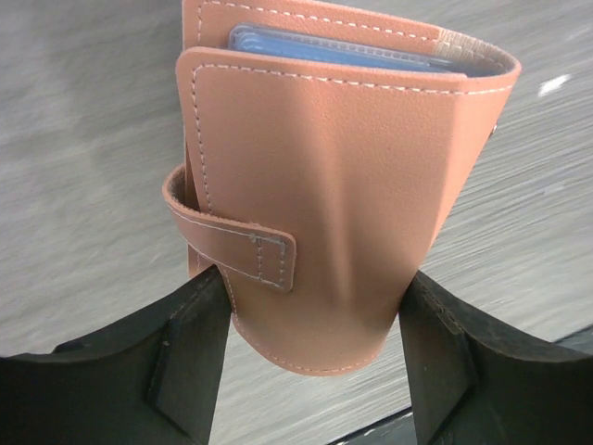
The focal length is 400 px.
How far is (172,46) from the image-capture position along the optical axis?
164 millimetres

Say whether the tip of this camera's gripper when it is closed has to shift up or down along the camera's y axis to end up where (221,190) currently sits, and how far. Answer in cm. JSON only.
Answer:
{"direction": "up", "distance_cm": 2.7}

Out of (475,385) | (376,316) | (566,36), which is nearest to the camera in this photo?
(475,385)

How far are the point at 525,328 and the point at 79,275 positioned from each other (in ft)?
0.956

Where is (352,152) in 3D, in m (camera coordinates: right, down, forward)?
(0.013, -0.016, 0.090)

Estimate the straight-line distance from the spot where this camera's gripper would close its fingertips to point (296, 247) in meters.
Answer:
0.042

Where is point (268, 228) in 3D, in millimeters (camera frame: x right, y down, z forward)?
(-7, 2, 107)

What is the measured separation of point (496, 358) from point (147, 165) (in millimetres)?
156

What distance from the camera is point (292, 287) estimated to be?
12.0 cm

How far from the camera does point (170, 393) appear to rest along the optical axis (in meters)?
0.088

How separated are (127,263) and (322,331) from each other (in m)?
0.105

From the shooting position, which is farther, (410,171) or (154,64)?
(154,64)

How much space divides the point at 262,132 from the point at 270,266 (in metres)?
0.041

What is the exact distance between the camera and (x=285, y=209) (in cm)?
10.2

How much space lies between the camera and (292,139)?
0.089 meters

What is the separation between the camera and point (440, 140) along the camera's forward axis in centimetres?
8.9

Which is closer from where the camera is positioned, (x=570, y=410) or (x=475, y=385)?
(x=570, y=410)

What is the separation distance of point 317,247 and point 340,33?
54 millimetres

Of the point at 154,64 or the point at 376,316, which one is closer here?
the point at 376,316

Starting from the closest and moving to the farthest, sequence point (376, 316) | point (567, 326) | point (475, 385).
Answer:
1. point (475, 385)
2. point (376, 316)
3. point (567, 326)

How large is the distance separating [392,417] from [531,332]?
0.123 m

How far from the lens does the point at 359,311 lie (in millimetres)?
125

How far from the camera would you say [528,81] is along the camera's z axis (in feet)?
0.703

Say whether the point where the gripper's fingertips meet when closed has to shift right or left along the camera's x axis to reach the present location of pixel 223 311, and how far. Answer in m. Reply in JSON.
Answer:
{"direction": "left", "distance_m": 0.030}

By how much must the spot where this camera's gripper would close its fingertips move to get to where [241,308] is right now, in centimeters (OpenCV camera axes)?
(-2.4, 1.0, -1.4)

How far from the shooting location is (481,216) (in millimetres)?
238

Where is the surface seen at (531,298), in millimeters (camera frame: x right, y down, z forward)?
(169, 54, 276)
